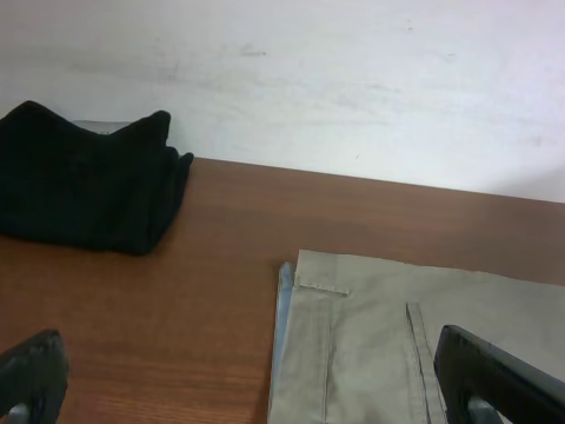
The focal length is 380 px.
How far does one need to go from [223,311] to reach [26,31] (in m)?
0.52

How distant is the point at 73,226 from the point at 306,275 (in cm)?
24.4

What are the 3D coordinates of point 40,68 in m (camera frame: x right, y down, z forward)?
(-0.373, -0.221, 0.560)

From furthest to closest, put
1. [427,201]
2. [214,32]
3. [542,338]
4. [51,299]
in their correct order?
[427,201], [214,32], [542,338], [51,299]

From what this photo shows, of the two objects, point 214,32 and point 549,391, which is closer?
point 549,391

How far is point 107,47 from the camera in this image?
0.55 m

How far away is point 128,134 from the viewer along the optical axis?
0.56 metres

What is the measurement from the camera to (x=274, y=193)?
552 millimetres

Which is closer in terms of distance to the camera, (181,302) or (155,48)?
(181,302)

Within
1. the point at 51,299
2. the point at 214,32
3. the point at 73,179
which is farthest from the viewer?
the point at 214,32

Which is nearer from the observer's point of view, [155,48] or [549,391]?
[549,391]

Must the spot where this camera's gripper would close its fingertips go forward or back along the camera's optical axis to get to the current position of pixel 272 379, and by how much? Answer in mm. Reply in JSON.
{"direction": "forward", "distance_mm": 188}

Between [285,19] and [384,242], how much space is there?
0.33 metres

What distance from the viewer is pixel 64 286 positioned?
327 mm

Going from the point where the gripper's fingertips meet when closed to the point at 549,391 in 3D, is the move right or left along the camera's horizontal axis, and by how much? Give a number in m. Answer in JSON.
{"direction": "right", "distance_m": 0.052}

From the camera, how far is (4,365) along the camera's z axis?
0.227ft

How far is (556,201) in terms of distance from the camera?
0.67 m

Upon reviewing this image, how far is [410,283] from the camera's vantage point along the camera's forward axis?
415mm

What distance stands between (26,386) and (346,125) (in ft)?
1.90

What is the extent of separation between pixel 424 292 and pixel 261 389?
0.21m

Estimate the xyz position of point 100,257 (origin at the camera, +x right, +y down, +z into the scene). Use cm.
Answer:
(-18.2, 4.6, 37.0)

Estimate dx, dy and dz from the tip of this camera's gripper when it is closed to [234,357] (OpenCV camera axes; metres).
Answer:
(-0.029, 0.079, 0.200)

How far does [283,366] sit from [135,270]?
0.17 metres

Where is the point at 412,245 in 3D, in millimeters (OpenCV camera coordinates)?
(159, 41, 483)

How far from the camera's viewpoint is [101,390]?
251mm

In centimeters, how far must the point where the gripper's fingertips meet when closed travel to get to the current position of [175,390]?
20.1

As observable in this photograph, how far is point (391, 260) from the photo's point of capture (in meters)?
0.45
